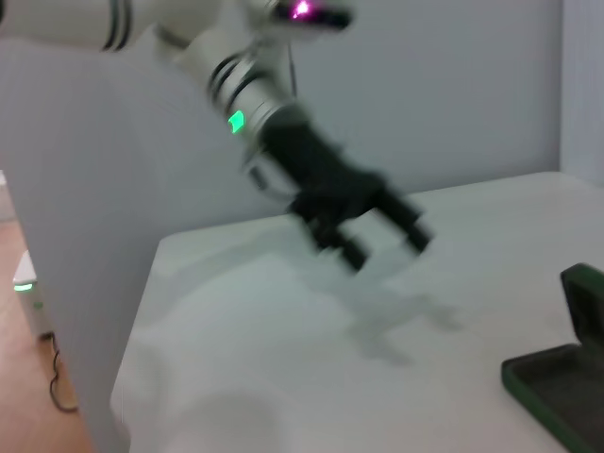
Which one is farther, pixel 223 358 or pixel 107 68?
pixel 107 68

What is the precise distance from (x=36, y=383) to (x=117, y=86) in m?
1.256

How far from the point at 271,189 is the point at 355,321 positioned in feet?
1.120

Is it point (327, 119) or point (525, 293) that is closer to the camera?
point (525, 293)

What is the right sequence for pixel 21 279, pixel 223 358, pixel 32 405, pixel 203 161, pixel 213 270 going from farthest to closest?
1. pixel 21 279
2. pixel 32 405
3. pixel 203 161
4. pixel 213 270
5. pixel 223 358

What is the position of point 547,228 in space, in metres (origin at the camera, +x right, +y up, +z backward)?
(0.283, -0.001, -0.680)

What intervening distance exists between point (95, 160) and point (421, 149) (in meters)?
0.456

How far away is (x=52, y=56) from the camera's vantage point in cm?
69.6

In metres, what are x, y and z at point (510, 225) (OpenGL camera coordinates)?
(0.246, 0.004, -0.701)

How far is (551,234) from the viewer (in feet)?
2.178

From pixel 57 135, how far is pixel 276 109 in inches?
15.96

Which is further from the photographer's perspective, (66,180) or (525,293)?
(66,180)

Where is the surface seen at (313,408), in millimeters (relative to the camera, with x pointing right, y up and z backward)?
(4, -129, -412)

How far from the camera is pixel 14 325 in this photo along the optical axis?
6.589ft

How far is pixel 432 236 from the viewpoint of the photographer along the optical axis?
27.19 inches

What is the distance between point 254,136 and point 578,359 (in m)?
0.287

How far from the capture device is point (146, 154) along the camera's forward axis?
0.762 meters

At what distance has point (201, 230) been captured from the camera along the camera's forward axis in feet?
2.565

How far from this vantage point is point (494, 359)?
446mm

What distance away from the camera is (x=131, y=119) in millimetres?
742

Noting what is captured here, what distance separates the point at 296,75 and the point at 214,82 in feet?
1.019

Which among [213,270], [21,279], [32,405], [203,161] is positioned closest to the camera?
[213,270]

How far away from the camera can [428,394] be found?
0.414 meters
